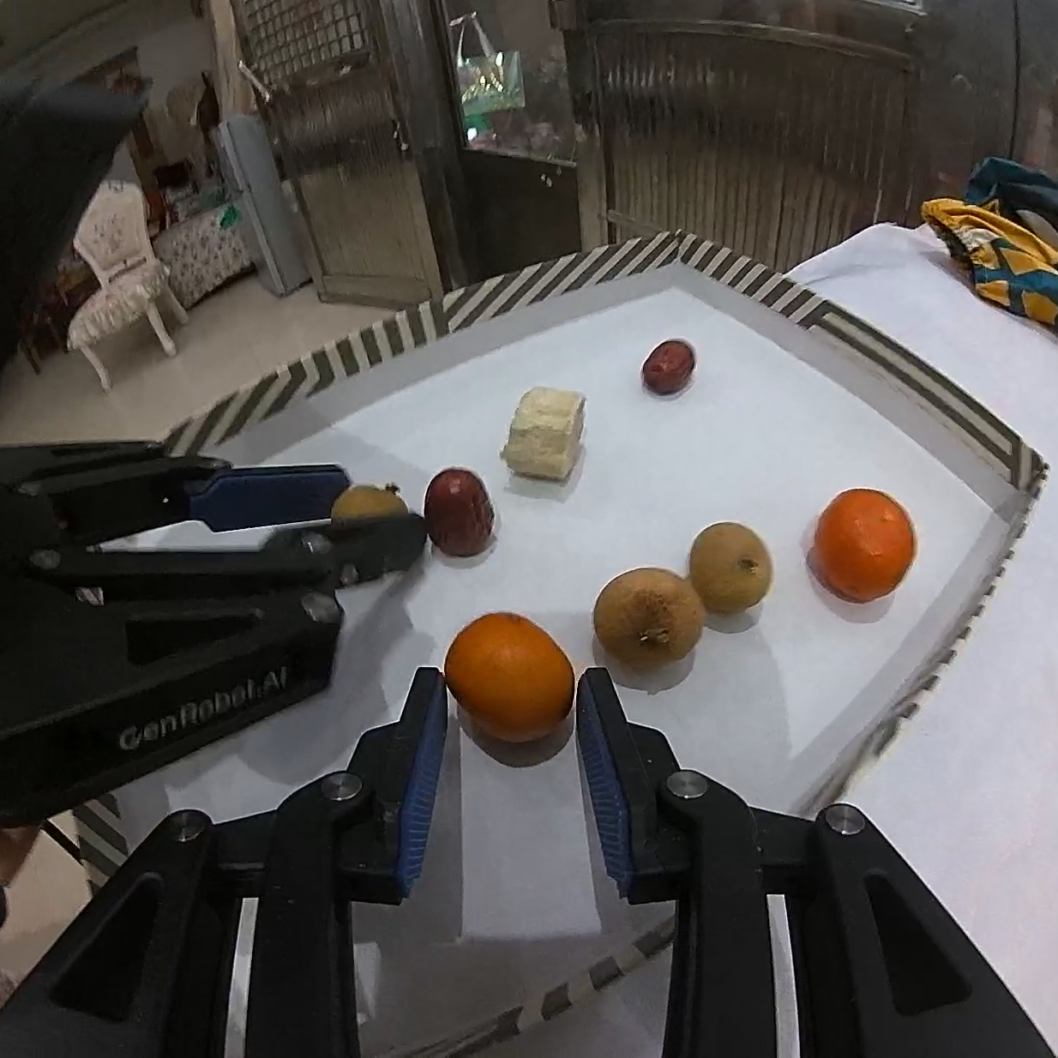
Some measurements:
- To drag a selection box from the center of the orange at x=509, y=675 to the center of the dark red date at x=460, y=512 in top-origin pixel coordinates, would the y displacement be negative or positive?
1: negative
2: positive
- 1
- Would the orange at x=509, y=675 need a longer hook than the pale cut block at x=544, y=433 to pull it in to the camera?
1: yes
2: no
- 2
